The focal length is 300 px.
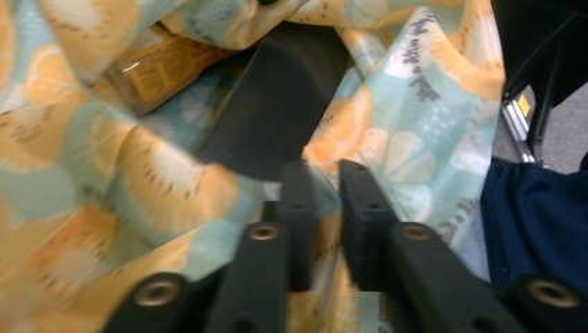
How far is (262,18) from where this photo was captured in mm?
171

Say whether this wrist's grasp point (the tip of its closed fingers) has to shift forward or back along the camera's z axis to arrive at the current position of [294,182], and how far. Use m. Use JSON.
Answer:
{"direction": "back", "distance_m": 0.025}

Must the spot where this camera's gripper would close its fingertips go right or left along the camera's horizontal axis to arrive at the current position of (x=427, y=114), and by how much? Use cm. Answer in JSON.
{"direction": "right", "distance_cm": 4.0}

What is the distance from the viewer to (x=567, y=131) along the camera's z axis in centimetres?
117.5

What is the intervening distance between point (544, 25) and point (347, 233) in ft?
1.299

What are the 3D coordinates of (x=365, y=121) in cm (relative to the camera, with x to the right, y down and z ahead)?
(2.6, -1.7, 11.2)

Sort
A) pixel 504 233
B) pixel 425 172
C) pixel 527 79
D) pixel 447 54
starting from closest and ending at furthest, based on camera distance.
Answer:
1. pixel 425 172
2. pixel 447 54
3. pixel 504 233
4. pixel 527 79

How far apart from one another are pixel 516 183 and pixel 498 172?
0.080 feet

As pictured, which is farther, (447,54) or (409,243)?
(447,54)

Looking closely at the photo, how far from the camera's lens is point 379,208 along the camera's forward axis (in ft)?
0.247

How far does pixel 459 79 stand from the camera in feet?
0.390

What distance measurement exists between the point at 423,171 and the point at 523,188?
9.67 inches

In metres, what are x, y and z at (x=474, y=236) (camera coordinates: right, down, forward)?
(0.157, 0.061, 0.261)

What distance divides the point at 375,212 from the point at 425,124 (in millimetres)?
53

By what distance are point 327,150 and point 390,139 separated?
23 mm

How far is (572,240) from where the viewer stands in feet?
0.783

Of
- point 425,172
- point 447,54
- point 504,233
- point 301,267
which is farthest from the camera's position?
point 504,233

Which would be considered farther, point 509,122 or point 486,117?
point 509,122

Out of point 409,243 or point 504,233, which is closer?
point 409,243

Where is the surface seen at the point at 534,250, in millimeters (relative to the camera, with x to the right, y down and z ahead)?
(187, 65, 233)

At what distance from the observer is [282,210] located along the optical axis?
0.075 metres

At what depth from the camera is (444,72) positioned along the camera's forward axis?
120 mm

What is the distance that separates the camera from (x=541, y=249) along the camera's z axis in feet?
0.762

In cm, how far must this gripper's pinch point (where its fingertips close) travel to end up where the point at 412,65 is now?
6.3

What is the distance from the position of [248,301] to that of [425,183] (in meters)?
0.075

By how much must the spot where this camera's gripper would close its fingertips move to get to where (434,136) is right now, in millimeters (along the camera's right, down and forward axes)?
(41, -18, -5)

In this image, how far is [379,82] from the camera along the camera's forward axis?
12.2 centimetres
